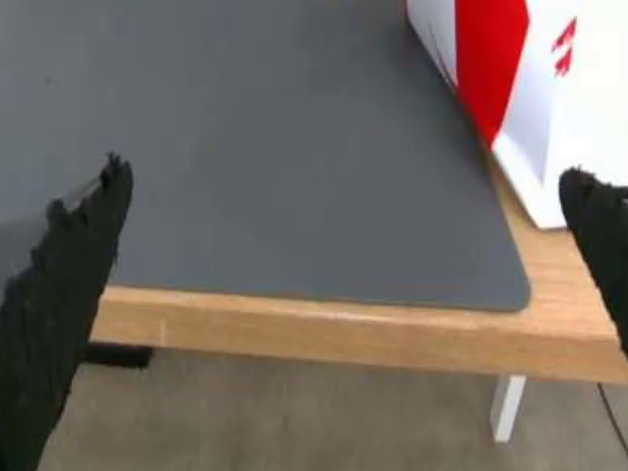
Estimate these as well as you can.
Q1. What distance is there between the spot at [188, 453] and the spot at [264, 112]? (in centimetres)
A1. 87.9 cm

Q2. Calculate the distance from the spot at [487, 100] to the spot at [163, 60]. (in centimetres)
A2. 28.0 cm

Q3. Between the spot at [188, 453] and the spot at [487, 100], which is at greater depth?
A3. the spot at [188, 453]

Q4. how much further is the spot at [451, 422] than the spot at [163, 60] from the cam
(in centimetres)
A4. 76.7 cm

